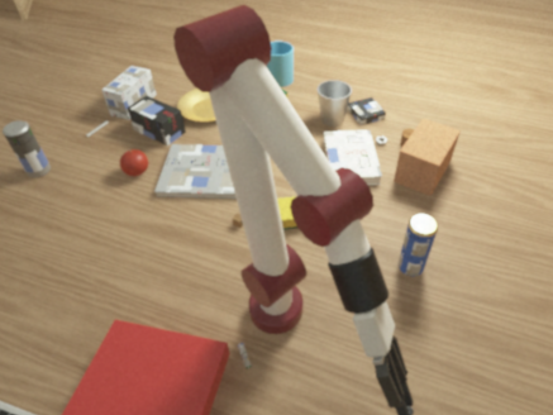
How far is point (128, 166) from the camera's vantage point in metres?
1.07

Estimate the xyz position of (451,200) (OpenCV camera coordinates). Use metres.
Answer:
(0.406, -0.016, 1.018)

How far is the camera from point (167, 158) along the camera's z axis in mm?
1125

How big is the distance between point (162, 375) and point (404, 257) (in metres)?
0.47

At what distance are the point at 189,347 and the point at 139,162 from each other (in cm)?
48.9

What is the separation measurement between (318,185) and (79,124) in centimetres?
93.9

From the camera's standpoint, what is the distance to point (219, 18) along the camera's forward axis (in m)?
0.48

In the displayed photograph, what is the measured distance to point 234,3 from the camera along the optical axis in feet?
5.82

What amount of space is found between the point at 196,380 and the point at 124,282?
27.7 centimetres

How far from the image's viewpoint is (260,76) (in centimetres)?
50.5

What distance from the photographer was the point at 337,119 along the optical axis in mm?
1198

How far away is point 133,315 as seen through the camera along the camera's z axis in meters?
0.86

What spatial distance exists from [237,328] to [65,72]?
106.3 cm

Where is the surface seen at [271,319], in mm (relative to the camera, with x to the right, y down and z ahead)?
(-7, 195, 798)

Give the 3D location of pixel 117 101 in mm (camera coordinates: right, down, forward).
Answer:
(-425, -284, 1230)

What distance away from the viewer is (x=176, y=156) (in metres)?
1.13

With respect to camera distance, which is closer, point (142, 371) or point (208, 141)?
point (142, 371)

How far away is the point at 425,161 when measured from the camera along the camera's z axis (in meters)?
0.97

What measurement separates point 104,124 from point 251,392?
838mm
